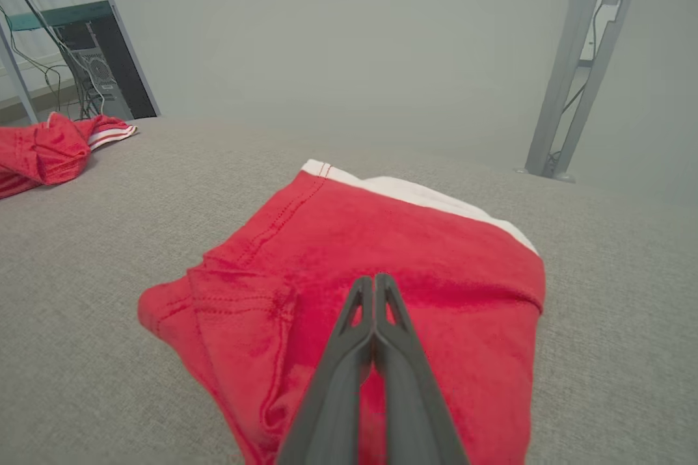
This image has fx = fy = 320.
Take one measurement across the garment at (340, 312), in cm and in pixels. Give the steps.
Actual span ≈ 17.9 cm
Opposite edges: (138, 312), (540, 312)
Apparent span = 540 − 138 = 402 px
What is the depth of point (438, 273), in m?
0.143
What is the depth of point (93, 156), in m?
0.367
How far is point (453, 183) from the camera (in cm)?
29.1
